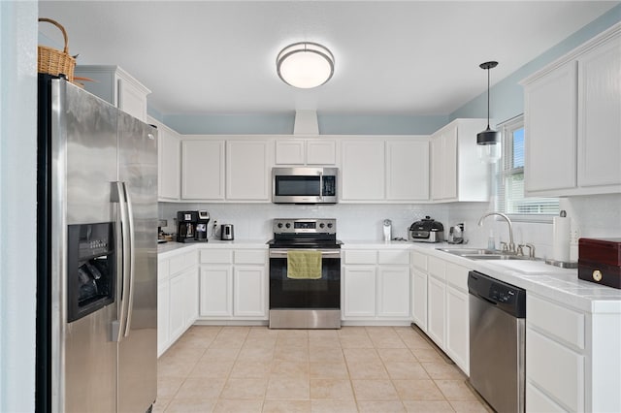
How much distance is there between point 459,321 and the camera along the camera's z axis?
2873mm

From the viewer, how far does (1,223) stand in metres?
0.56

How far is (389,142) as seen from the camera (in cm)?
446

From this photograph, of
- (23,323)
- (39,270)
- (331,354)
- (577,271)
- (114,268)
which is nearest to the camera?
(23,323)

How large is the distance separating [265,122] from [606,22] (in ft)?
11.3

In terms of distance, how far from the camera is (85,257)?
5.05 ft

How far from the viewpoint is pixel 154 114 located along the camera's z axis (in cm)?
457

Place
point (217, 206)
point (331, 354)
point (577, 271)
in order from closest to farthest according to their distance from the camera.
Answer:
point (577, 271) → point (331, 354) → point (217, 206)

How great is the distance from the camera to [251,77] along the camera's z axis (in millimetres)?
3402

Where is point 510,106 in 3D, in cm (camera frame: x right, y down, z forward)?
(176, -88, 335)

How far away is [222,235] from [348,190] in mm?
1603

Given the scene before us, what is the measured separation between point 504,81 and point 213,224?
3515 mm

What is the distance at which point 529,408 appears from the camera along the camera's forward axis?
1951 millimetres

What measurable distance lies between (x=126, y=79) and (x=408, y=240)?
340 centimetres

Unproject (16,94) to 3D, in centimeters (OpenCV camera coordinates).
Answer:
(-45, -17, 59)

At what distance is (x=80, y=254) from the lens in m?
1.50

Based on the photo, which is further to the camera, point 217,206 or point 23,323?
point 217,206

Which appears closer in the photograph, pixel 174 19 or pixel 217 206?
pixel 174 19

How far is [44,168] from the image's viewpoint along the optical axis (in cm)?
137

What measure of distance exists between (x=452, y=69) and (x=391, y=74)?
505mm

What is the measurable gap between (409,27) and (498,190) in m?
1.88

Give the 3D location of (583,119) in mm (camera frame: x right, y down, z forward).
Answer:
(1466, -466, 2041)

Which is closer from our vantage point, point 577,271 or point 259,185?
point 577,271
